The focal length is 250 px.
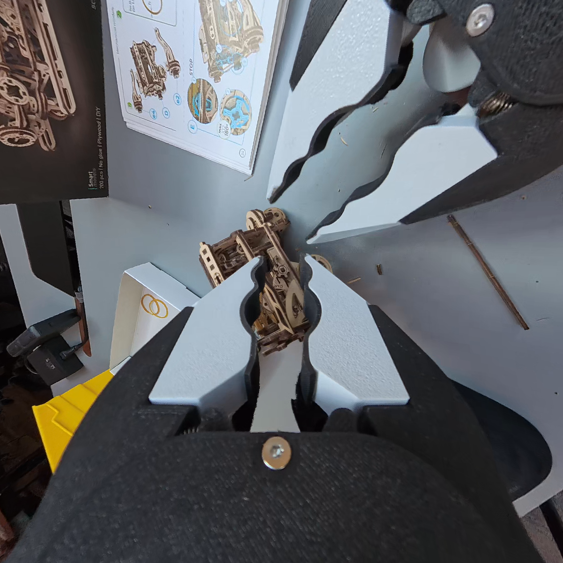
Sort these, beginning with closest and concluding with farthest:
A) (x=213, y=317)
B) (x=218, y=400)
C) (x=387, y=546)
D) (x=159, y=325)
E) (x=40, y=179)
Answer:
1. (x=387, y=546)
2. (x=218, y=400)
3. (x=213, y=317)
4. (x=40, y=179)
5. (x=159, y=325)

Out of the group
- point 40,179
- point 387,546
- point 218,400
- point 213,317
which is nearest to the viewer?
point 387,546

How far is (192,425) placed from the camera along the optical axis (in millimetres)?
63

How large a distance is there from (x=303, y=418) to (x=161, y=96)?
0.349 metres

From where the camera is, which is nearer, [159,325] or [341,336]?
[341,336]

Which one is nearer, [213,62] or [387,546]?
[387,546]

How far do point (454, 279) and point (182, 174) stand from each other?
253mm

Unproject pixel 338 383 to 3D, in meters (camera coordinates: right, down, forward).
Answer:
(0.016, 0.028, 0.067)

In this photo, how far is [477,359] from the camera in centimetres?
19.8

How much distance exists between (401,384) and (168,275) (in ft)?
0.928

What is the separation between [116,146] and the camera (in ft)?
0.841

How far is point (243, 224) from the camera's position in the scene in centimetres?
23.4

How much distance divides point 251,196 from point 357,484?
0.699ft

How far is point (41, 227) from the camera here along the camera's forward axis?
0.355 metres

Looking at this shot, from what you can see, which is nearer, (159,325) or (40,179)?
(40,179)

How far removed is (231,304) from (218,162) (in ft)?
0.566

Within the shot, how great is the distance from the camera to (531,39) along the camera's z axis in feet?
0.202

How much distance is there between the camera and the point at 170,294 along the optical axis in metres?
0.270

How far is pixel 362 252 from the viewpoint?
0.203 metres

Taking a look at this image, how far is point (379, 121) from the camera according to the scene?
0.549 feet

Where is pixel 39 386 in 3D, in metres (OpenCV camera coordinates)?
(-2.446, 1.065, 2.555)

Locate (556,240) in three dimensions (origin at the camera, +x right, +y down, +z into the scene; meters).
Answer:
(0.175, -0.026, 0.155)

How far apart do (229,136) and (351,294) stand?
0.179 metres
